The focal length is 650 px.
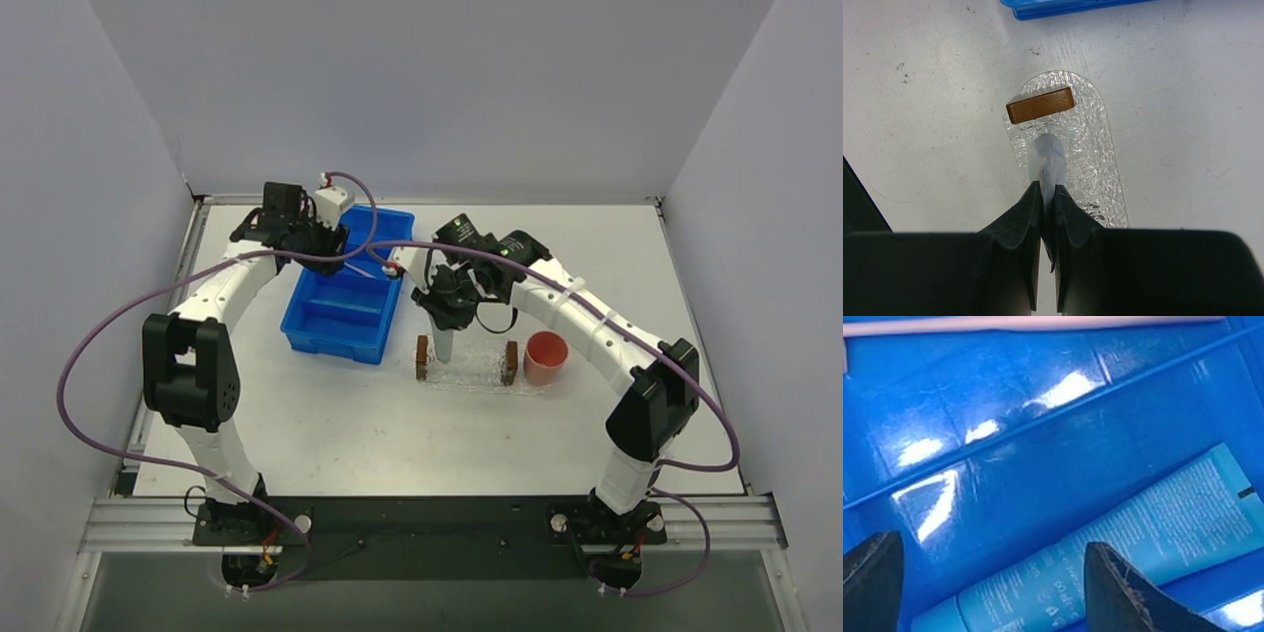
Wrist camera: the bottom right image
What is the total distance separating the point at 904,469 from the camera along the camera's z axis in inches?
10.63

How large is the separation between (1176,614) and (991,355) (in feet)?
0.62

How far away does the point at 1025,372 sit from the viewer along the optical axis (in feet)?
0.88

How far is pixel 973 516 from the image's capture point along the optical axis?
0.27 m

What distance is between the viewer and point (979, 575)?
0.27 metres

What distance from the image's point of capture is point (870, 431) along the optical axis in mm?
268

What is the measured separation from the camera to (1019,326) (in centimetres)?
26.0

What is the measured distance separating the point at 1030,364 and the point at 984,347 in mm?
20

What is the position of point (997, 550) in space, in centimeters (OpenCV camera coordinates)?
(-2.4, 3.3, 27.4)

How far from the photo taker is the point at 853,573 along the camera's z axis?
0.11m

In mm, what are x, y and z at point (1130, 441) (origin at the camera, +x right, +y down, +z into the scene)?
(32, -14, 274)

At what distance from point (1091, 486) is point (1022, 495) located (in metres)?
0.03

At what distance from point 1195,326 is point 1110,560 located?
17.1cm

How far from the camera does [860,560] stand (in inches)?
4.80

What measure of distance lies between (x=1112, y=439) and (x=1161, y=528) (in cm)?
4.3

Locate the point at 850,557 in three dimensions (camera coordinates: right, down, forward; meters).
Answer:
(-0.040, 0.016, 0.124)

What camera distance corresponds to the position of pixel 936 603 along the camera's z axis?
0.26m

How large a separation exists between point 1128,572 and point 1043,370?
6.39 inches
